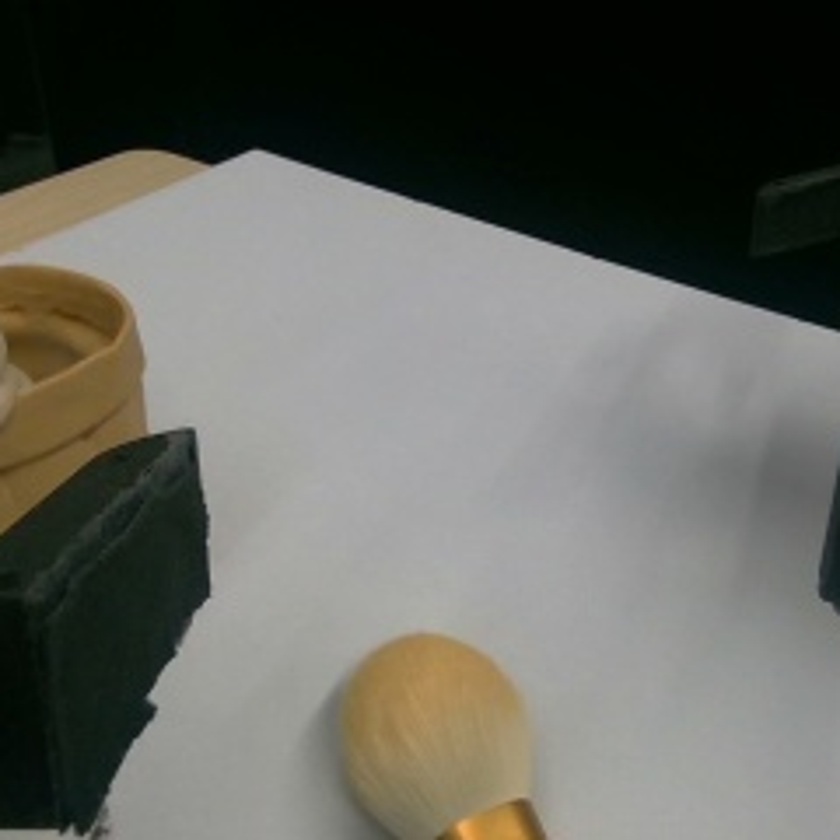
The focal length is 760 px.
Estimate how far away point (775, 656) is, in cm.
24.9
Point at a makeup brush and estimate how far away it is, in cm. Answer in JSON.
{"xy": [435, 726], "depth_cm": 18.1}
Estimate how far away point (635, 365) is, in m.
0.37
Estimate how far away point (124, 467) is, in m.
0.08
